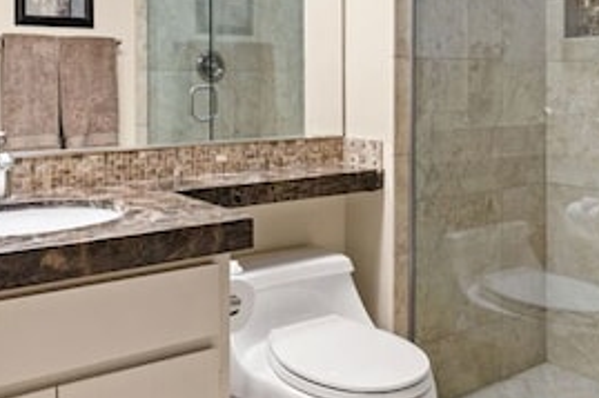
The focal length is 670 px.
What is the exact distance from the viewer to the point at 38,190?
5.70ft

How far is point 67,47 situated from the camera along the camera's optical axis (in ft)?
5.92

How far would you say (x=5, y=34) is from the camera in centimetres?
170

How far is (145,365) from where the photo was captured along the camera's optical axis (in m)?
1.32

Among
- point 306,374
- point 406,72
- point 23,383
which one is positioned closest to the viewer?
point 23,383

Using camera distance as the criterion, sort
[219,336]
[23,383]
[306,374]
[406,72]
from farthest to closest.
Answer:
1. [406,72]
2. [306,374]
3. [219,336]
4. [23,383]

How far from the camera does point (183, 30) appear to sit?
2.05m

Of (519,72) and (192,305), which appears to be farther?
(519,72)

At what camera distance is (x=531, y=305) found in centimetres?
254

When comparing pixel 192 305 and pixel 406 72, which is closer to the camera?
pixel 192 305

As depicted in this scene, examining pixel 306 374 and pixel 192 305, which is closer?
pixel 192 305

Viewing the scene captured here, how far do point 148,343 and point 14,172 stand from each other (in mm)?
682

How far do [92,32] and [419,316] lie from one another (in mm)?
1395

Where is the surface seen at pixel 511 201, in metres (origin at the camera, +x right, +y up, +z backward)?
(0.75, 0.01, -2.45)

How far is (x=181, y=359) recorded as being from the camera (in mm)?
1373

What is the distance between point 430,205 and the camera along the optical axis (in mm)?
2297

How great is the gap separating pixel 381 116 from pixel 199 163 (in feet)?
2.00

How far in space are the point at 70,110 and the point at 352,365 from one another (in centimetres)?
100

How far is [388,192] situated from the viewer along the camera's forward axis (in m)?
2.20

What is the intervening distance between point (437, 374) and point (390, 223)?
53 cm

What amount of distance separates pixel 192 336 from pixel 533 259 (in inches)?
60.7

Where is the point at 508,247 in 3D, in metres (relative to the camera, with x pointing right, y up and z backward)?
(0.74, -0.16, -2.47)

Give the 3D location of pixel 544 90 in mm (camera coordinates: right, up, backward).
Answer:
(877, 400, -2410)
